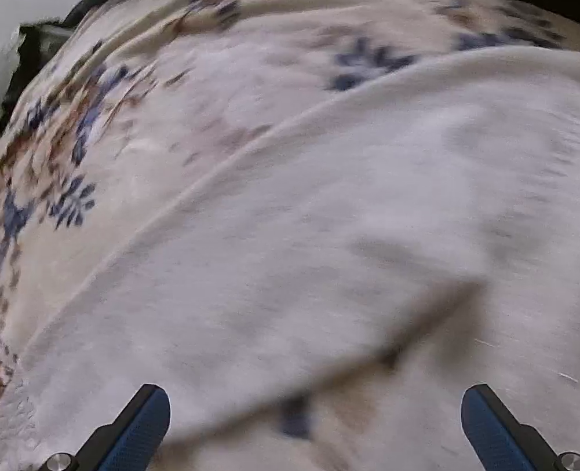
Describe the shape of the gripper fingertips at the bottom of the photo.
They are narrow and have rounded ends.
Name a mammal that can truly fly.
A bat is a mammal that can truly fly.
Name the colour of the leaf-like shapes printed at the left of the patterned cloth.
Dark blue
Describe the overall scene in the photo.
A pale, rumpled piece of fabric lies across a patterned cloth with floral designs. The tips of two dark gripper fingers reach in from the bottom edge, and the view is somewhat blurry.
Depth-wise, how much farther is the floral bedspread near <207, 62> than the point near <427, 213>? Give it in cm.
13.1 centimeters
